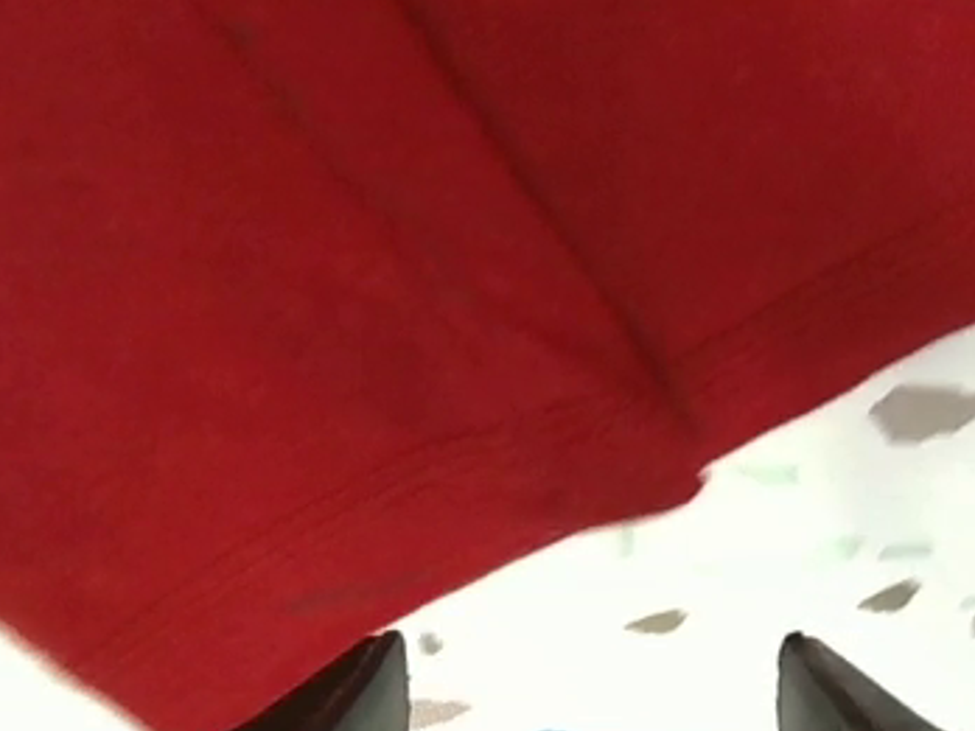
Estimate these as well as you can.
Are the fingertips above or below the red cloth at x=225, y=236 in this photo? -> Below.
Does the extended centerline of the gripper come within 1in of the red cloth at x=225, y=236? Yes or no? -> no
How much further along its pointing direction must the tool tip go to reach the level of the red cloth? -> Approximately 1.8in.
